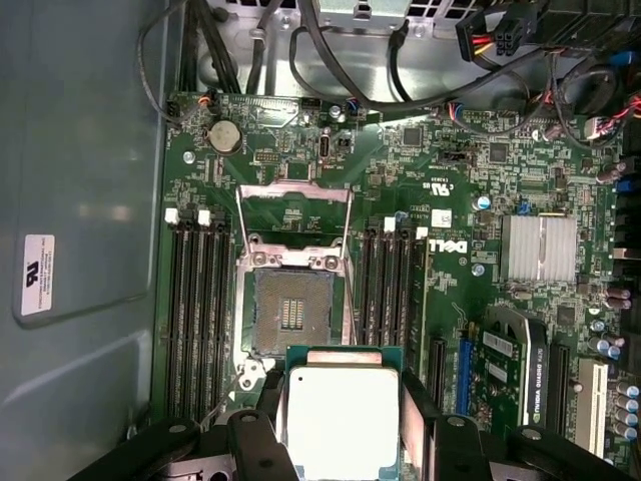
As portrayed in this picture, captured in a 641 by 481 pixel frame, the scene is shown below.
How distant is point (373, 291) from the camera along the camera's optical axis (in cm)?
26.0

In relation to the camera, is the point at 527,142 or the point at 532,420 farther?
the point at 527,142

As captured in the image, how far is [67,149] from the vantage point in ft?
0.531

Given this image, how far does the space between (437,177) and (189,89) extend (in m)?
0.181

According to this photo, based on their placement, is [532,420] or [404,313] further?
[404,313]

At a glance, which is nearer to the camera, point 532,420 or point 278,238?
point 532,420

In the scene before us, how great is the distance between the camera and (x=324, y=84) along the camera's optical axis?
27.6 centimetres

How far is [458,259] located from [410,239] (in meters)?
0.037

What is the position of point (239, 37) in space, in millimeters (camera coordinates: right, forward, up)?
(-56, 281, 150)

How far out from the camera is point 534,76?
26.8 centimetres

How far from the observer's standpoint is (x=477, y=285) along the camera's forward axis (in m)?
0.264

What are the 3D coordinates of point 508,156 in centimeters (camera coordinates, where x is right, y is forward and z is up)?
(12.7, 26.4, 6.1)

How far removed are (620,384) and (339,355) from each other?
0.228 meters

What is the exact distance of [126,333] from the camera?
231 mm

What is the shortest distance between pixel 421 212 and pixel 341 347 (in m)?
0.141

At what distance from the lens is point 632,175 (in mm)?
256

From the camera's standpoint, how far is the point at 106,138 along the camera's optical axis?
0.633ft

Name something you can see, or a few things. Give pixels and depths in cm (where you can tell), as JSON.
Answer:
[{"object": "cpu cover", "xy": [292, 189]}, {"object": "green motherboard", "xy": [451, 252], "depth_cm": 26.4}, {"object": "small flat square cpu", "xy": [341, 415], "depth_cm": 14.3}]
